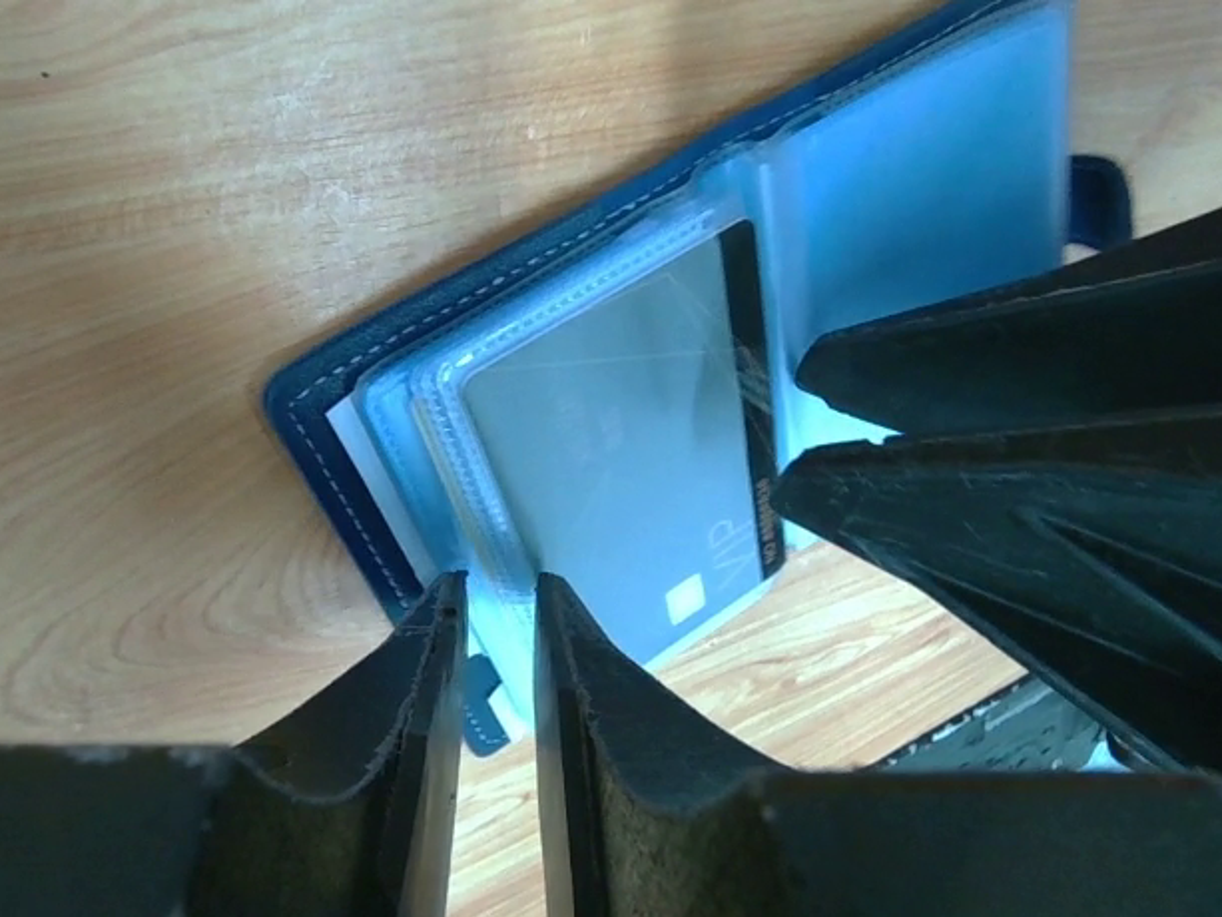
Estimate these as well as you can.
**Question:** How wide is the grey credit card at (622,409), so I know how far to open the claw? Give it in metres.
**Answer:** ~0.053 metres

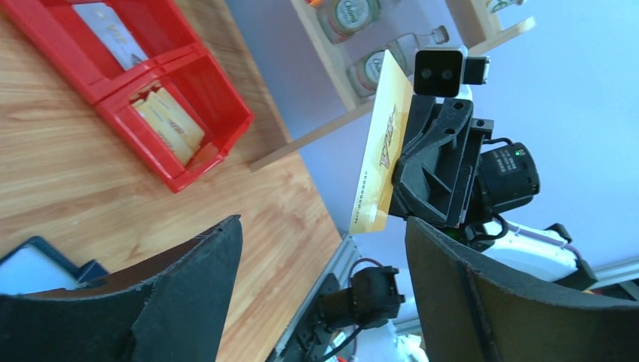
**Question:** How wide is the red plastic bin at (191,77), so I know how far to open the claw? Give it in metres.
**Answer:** ~0.120 metres

